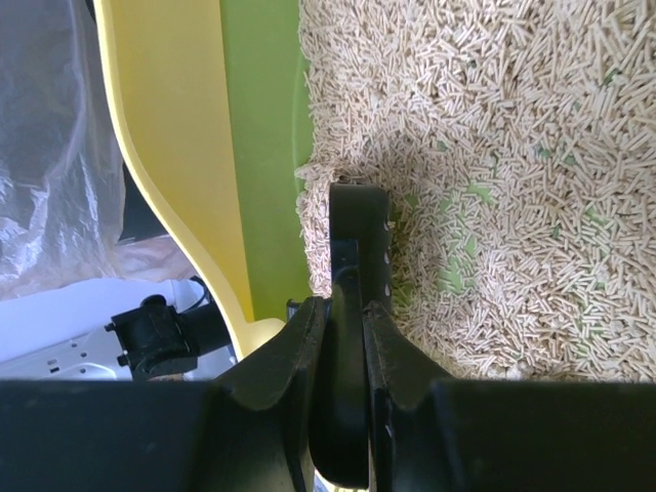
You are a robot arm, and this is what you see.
Can you measure point 450,27 to point 50,406 in millimetres? Tell me briefly. I'd say 199 mm.
What distance separates point 443,135 from the camera in millimetres? Tell me briefly. I'd estimate 206 mm.
What distance is point 548,182 from the camera at in millimetres? Tell me briefly. 167 mm from the camera.
How far away does point 50,406 sit from the point where this was shot in millimetres? Tell me briefly. About 34 mm.
